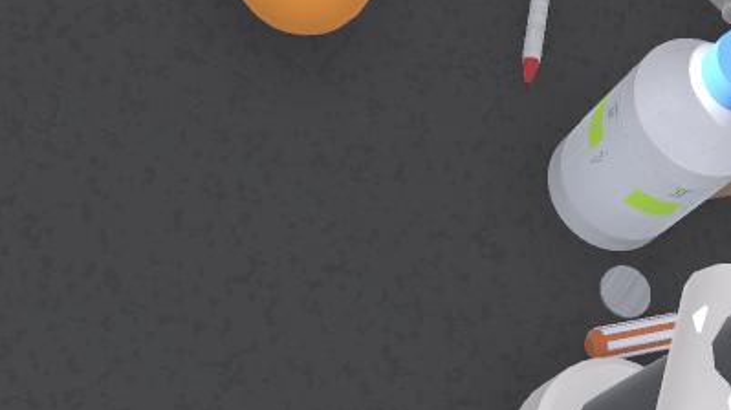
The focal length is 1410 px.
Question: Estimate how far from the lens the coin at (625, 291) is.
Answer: The coin at (625, 291) sits about 0.623 metres away.

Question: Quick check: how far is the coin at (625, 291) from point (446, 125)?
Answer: My estimate is 0.109 metres.

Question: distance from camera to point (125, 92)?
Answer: Maybe 0.595 metres.

